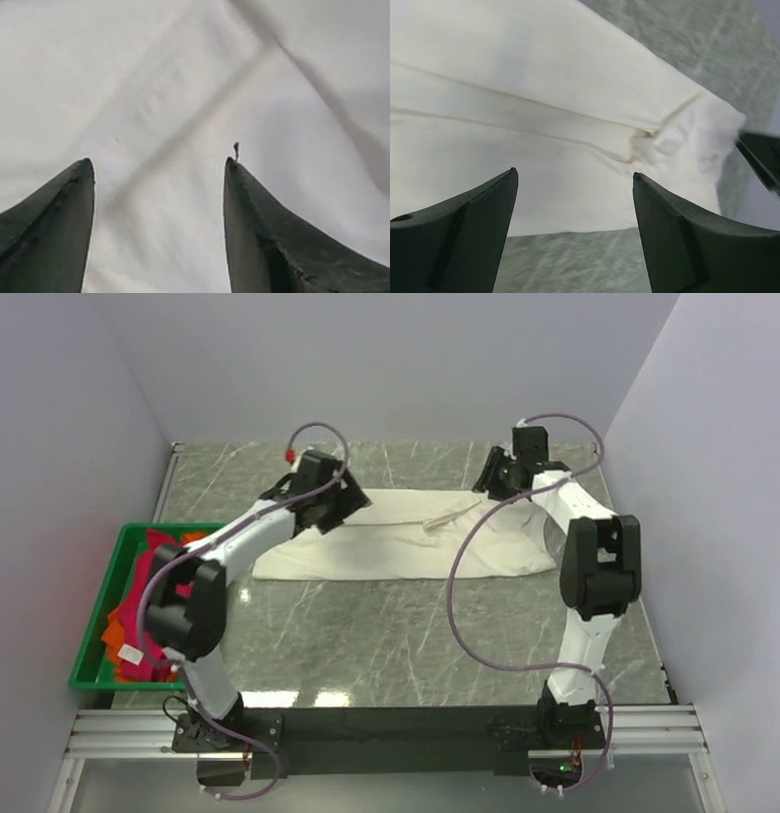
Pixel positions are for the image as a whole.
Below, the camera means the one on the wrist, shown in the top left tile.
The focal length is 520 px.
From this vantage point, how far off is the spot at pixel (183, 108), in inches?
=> 9.0 in
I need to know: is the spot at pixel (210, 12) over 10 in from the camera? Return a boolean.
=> false
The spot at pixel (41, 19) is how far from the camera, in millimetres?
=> 247 mm
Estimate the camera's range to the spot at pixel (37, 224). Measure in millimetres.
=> 97 mm
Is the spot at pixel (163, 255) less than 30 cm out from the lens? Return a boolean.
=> true
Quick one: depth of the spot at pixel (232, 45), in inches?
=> 8.4 in
